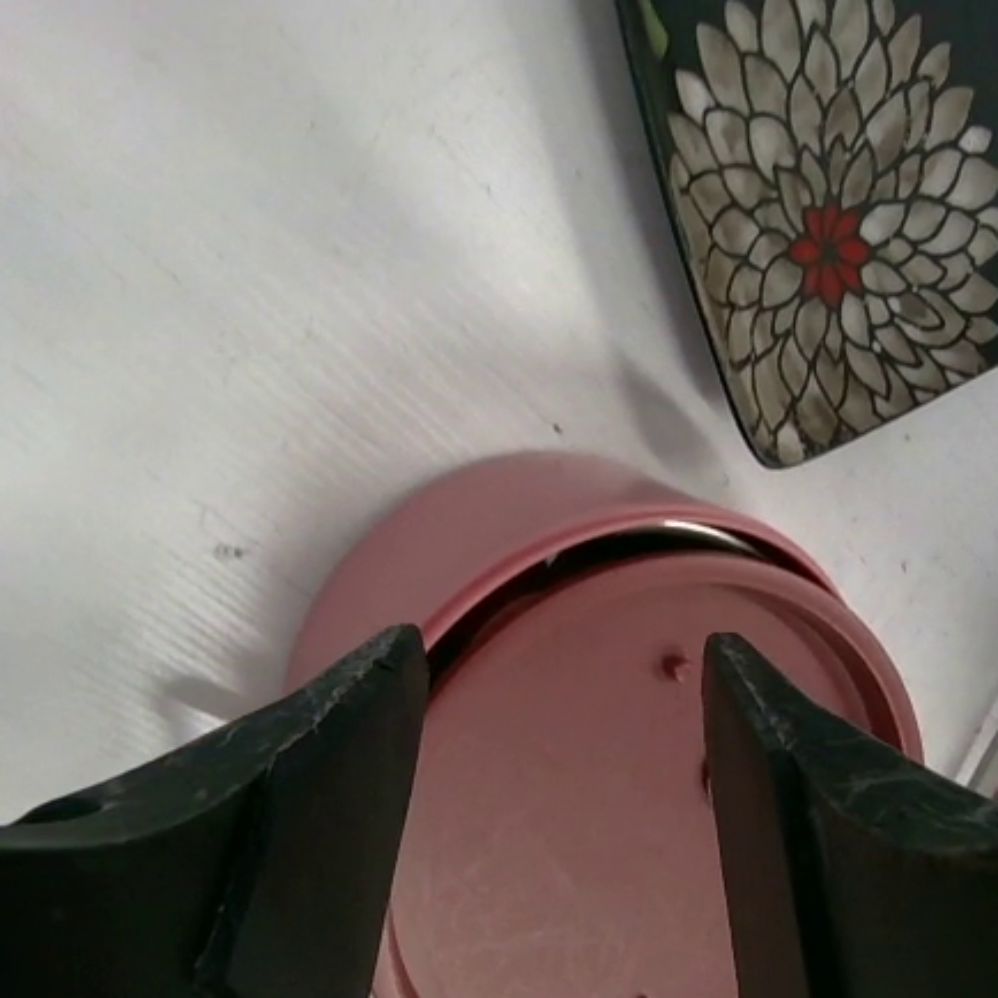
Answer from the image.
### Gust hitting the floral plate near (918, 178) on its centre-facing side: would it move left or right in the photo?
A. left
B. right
B

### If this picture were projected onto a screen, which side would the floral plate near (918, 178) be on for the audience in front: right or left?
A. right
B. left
A

